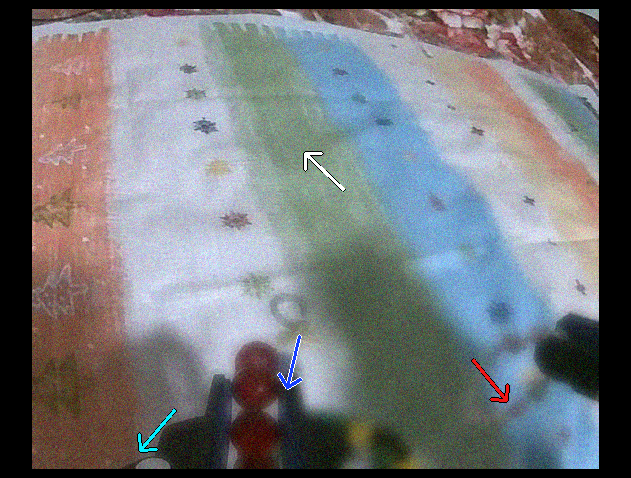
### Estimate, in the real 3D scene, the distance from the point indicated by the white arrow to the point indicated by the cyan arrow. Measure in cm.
28.8

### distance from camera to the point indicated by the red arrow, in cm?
28.1

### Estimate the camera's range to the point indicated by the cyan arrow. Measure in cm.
19.4

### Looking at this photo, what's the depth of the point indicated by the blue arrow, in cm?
10.9

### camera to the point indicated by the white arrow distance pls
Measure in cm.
39.5

